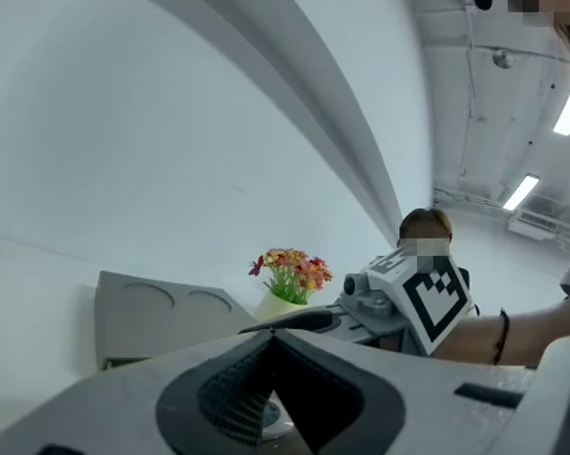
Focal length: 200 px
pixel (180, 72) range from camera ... 36 cm.
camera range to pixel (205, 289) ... 38 cm.
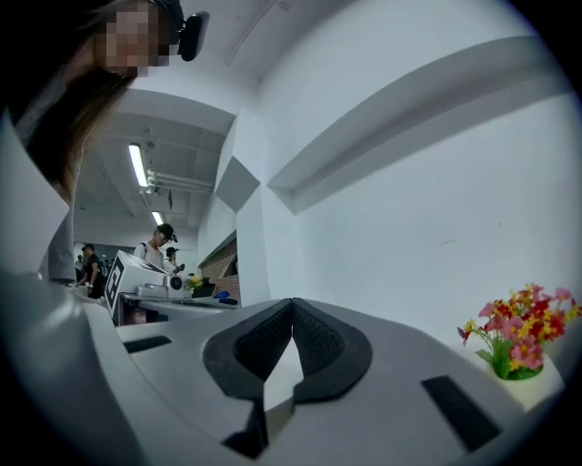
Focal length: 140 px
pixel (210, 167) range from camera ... 232 cm.
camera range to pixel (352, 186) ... 50 cm.
